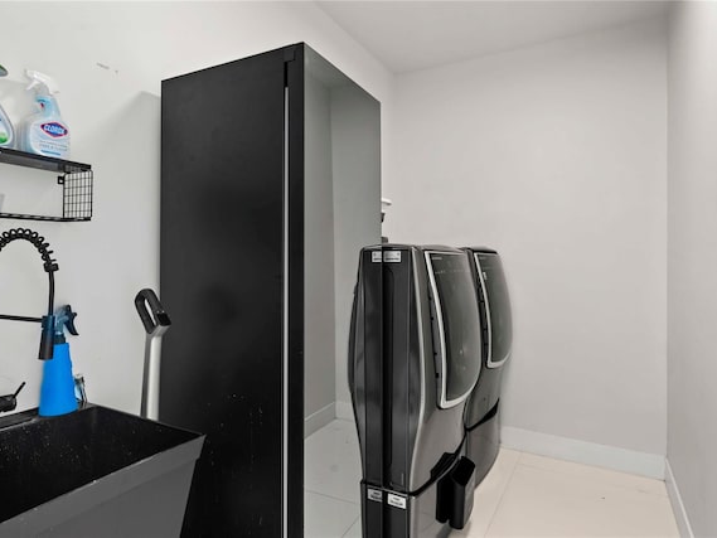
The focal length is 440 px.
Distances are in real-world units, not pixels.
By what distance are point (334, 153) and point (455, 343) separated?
2.82 ft

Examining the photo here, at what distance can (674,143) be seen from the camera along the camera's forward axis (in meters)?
2.39

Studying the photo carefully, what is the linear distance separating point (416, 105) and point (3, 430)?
314cm

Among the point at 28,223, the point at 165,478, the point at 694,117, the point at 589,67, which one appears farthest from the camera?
the point at 589,67

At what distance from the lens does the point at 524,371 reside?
300cm

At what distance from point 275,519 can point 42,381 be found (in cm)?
80

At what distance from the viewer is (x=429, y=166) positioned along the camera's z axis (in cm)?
333

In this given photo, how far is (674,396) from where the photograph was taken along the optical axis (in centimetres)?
236

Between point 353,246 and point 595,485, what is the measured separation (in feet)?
7.09

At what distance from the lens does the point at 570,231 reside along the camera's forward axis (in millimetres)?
2861

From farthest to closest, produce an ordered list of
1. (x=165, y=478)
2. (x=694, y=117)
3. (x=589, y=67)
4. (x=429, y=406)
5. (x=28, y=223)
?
(x=589, y=67) > (x=694, y=117) > (x=429, y=406) > (x=28, y=223) > (x=165, y=478)

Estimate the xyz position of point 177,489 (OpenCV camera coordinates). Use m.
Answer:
(-0.43, 0.52, 1.04)

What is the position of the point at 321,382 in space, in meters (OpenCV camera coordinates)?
(-0.12, 0.38, 1.45)

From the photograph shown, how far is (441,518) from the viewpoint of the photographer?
71.1 inches

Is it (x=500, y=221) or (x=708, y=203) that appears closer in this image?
(x=708, y=203)

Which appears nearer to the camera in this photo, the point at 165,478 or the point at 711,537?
the point at 165,478

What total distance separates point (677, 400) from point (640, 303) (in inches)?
24.4

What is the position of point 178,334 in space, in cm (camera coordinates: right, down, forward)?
(-63, 23, 154)

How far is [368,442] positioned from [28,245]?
4.13ft

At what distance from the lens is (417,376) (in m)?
1.53

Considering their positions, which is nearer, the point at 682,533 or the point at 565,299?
the point at 682,533

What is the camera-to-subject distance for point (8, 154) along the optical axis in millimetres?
1111

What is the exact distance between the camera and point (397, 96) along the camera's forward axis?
349 centimetres
